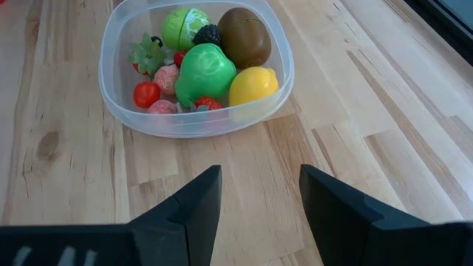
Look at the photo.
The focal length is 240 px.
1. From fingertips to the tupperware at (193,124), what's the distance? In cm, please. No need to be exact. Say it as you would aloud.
Eleven centimetres.
